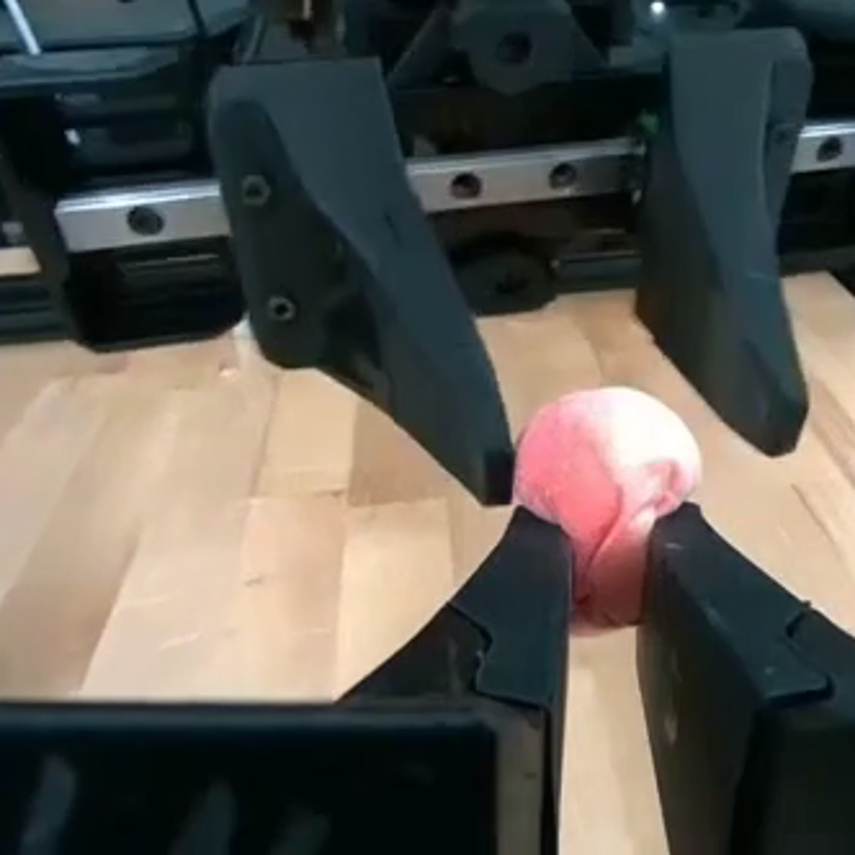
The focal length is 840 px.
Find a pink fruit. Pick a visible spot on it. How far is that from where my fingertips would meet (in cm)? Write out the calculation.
Where the fingertips would meet: pixel (602, 546), depth ≈ 11.0 cm
Pink fruit: pixel (601, 475), depth ≈ 9.9 cm
Ahead = object depth - fingertip depth = 9.9 - 11.0 = -1.1 cm
Right of the fingertips ≈ -0.1 cm
Down from the fingertips ≈ -1.0 cm
Total distance = √(ahead² + right² + down²) = √((-1.1)² + (-0.1)² + (-1.0)²) = 1.5 cm
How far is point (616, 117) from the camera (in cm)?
17.0
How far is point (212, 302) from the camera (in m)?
0.178
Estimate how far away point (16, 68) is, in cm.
13.8
